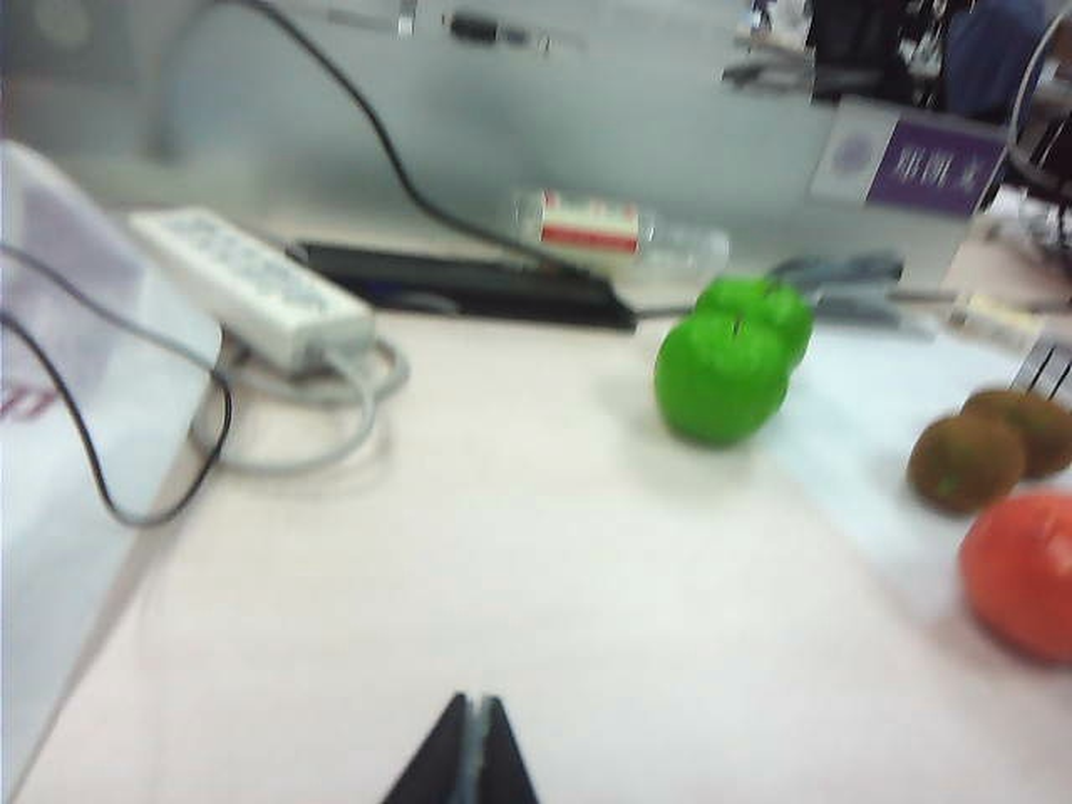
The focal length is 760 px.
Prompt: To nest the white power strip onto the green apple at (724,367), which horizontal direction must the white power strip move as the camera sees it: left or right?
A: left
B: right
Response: B: right

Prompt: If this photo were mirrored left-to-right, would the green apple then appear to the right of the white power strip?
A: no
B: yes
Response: A: no

